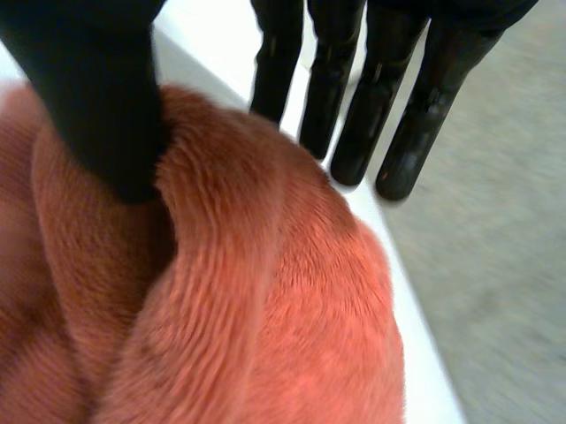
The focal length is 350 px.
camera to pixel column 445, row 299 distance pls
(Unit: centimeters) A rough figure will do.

roughly 61 cm

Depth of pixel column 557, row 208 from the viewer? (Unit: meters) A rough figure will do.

roughly 0.55 m

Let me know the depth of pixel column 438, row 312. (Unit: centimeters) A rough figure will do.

roughly 61 cm

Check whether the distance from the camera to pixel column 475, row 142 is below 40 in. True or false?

true

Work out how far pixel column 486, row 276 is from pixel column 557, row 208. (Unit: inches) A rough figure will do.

roughly 6 in

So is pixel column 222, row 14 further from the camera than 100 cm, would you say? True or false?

false

